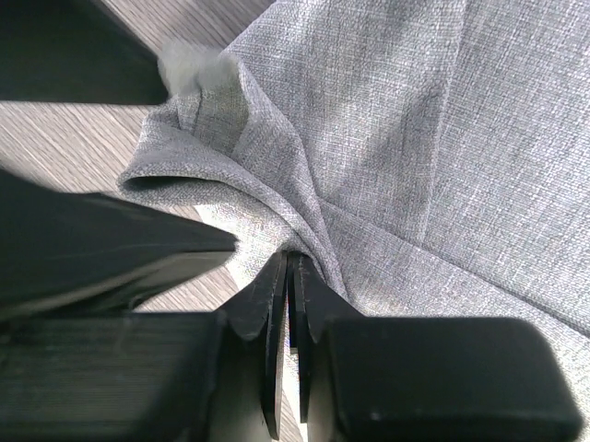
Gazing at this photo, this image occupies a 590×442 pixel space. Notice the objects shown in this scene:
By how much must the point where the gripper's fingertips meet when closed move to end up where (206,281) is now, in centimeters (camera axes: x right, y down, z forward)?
(-4.1, 1.2, 2.8)

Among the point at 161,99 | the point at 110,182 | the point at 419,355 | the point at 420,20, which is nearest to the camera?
the point at 419,355

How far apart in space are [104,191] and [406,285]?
153 mm

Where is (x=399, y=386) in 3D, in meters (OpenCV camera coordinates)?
(0.009, 0.014, 0.030)

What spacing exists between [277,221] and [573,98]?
103 millimetres

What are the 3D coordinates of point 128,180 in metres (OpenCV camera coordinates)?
(-0.052, -0.012, 0.111)

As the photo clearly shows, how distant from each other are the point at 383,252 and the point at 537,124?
0.066 meters

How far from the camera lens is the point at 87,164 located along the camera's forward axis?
0.182m

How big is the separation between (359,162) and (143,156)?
0.248ft

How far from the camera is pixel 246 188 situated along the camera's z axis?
12.5cm

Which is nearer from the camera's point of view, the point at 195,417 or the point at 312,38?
the point at 195,417

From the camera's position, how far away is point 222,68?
13.5cm

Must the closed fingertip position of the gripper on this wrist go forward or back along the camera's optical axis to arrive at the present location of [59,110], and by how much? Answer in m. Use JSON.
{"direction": "forward", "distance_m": 0.029}

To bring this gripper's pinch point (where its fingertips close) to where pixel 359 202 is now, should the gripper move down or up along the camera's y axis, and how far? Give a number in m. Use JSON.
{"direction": "up", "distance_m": 0.025}

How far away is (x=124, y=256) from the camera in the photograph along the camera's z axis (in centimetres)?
6.6

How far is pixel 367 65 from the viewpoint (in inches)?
4.83

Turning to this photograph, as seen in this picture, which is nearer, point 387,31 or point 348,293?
point 387,31

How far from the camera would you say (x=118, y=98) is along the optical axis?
0.124m

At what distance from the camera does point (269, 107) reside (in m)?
0.132

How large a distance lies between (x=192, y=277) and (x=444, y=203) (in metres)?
0.090

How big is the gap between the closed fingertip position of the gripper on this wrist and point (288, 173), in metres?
0.038

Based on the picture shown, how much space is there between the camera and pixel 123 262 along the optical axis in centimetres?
6.6

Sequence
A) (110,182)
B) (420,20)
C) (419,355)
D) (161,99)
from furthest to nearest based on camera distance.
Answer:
(110,182), (161,99), (420,20), (419,355)

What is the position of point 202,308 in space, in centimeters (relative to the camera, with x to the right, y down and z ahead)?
(-4.8, 4.5, 18.4)

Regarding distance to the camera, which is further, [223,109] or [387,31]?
[223,109]

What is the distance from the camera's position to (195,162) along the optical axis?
11.7cm

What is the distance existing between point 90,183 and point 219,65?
0.329 ft
